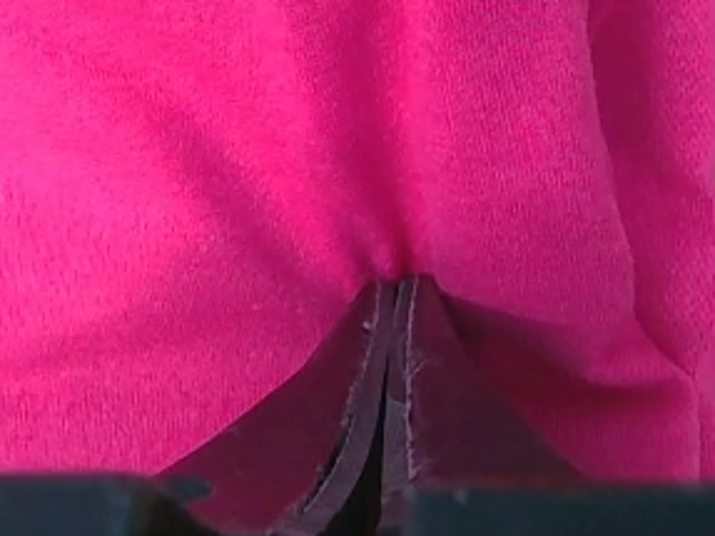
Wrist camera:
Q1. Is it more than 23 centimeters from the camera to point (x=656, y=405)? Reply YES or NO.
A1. NO

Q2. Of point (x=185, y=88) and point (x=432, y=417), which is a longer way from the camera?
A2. point (x=185, y=88)

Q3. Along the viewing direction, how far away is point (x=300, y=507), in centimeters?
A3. 7.1 centimeters

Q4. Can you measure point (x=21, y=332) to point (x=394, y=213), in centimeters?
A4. 6.1 centimeters

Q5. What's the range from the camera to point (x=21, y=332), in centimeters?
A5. 15.5 centimeters

